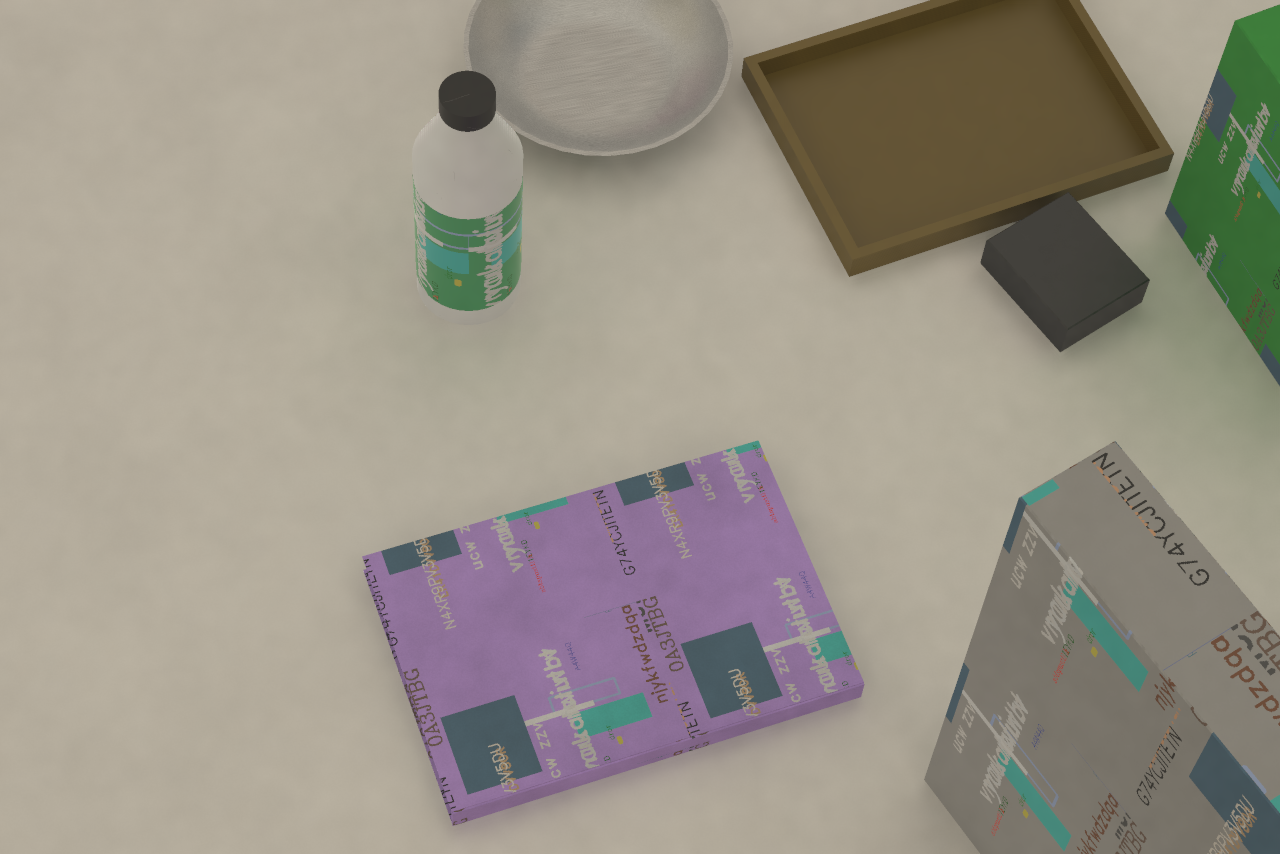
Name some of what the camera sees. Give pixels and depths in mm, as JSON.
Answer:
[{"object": "bowl", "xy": [601, 68], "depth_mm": 1715}, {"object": "tray", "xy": [951, 121], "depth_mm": 1709}]

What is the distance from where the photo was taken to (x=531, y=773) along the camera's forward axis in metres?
1.469

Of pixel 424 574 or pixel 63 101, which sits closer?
pixel 424 574

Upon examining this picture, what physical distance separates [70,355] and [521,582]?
0.967ft

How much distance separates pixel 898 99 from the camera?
1716 mm

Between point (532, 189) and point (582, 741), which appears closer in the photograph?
point (582, 741)

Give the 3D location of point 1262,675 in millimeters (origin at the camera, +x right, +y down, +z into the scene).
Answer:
(260, 104, 1192)

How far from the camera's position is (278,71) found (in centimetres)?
170.8

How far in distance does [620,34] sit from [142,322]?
1.126ft

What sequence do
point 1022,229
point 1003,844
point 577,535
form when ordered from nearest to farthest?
point 1003,844
point 577,535
point 1022,229

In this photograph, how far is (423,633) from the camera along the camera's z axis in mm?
1506

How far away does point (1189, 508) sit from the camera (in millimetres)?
1586

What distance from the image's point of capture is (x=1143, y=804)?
1.271m

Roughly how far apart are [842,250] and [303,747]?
429 mm

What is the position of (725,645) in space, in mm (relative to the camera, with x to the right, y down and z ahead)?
(45, 116, 1511)

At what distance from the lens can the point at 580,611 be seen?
1.517m

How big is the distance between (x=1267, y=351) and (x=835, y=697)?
1.108 feet

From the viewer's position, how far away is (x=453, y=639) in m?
1.506
